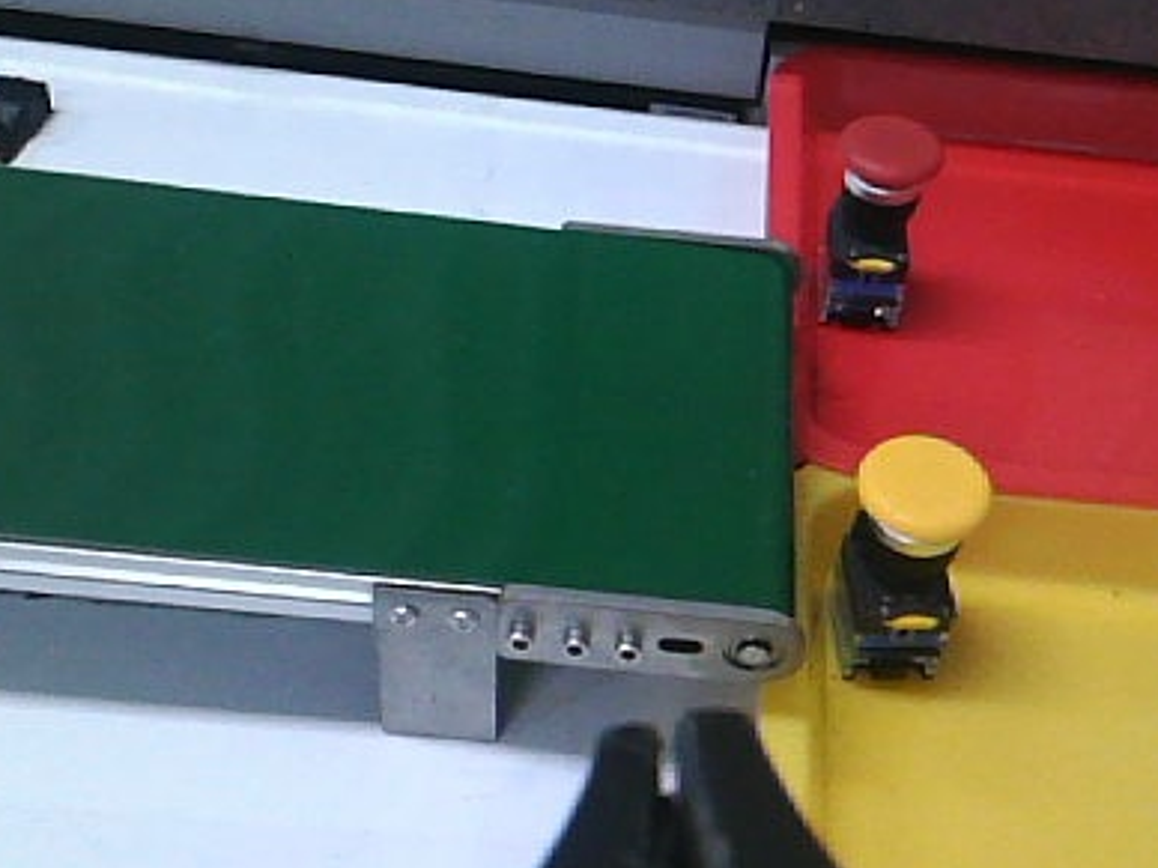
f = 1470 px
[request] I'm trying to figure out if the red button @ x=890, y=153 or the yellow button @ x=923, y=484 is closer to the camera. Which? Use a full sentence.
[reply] Measured from the camera, the closer of the red button @ x=890, y=153 and the yellow button @ x=923, y=484 is the yellow button.
